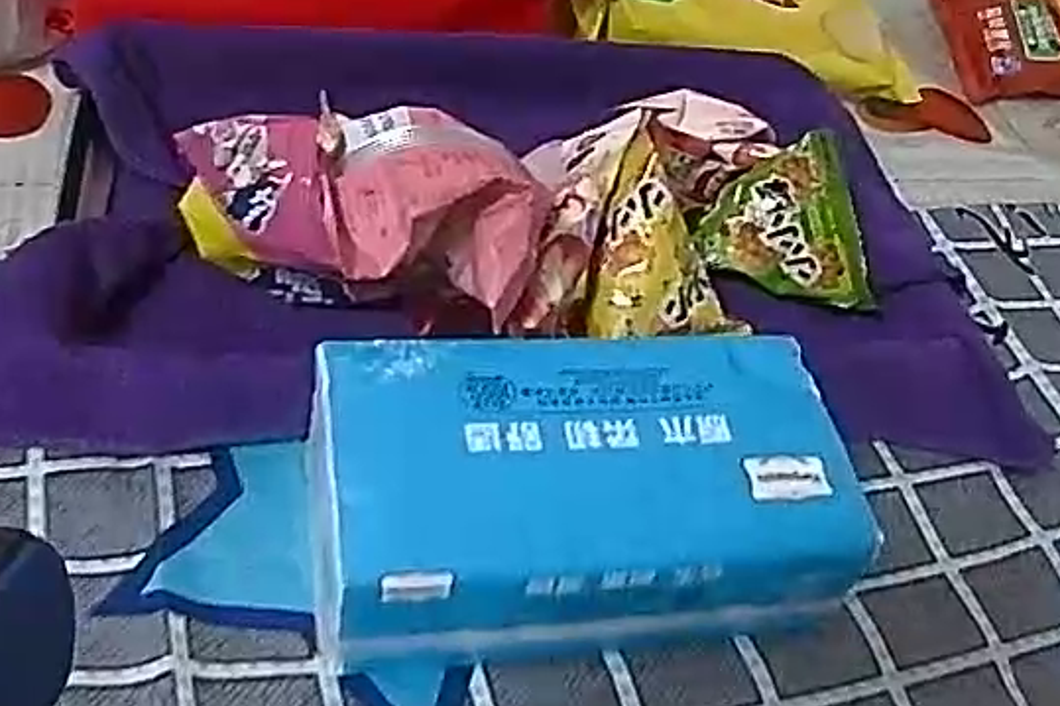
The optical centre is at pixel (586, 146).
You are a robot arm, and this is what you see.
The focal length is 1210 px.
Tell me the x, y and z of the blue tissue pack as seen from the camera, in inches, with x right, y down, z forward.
0.3, 3.3, 12.6
